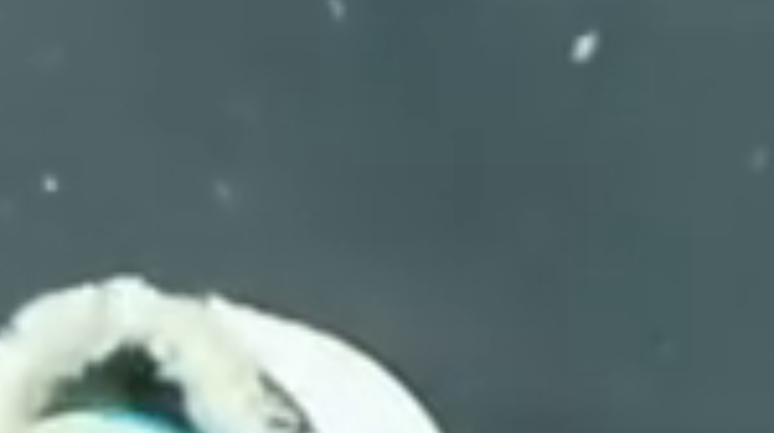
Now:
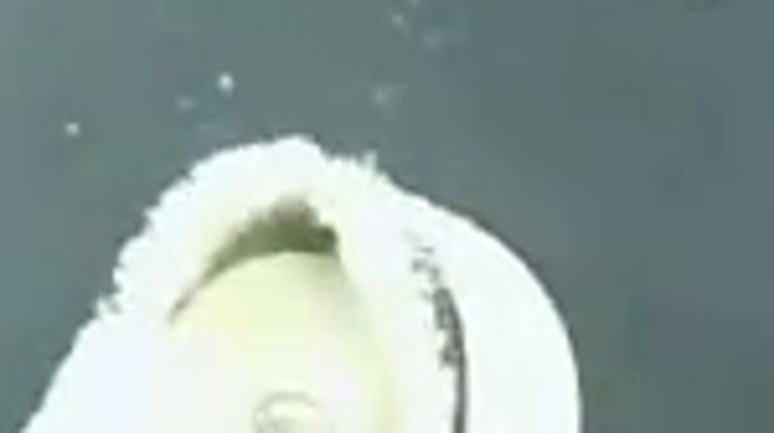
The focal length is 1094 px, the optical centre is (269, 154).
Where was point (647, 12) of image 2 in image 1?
[518, 76]
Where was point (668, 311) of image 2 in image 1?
[562, 400]
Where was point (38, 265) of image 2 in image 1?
out of view
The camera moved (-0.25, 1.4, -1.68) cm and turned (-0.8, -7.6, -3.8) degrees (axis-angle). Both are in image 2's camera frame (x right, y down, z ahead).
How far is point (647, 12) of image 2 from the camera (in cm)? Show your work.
In image 1: (518, 76)
Lens distortion: too large to triangulate
Depth by eye ~ 19.1 cm
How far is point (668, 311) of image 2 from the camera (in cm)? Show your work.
In image 1: (562, 400)
Lens distortion: too large to triangulate
Depth by eye ~ 17.9 cm
